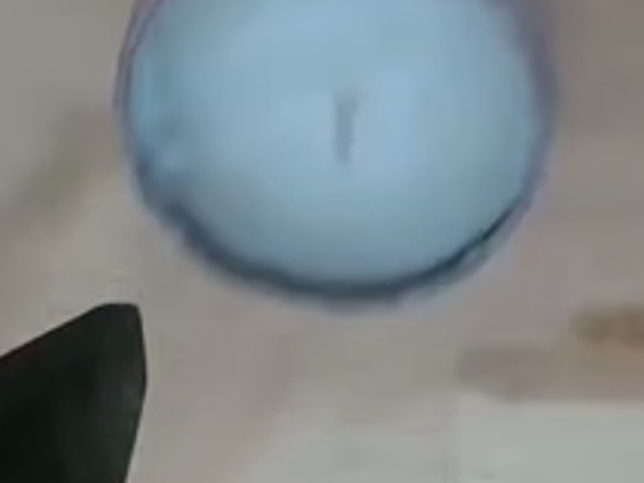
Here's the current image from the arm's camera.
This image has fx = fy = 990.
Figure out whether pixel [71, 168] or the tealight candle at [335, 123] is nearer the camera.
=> tealight candle at [335, 123]
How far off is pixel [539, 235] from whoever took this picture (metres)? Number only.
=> 0.18
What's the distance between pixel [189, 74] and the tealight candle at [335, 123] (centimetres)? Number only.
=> 2
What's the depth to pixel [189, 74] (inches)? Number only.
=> 5
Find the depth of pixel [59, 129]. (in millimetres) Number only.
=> 184
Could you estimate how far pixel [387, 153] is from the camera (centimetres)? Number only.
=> 14
